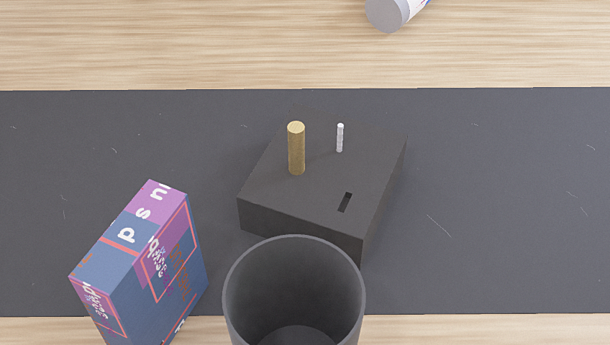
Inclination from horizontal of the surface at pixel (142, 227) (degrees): 0°
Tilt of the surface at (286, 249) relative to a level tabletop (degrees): 89°
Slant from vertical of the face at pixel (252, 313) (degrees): 3°
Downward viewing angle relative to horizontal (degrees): 50°
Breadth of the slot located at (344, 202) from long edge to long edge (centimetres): 0.5 cm
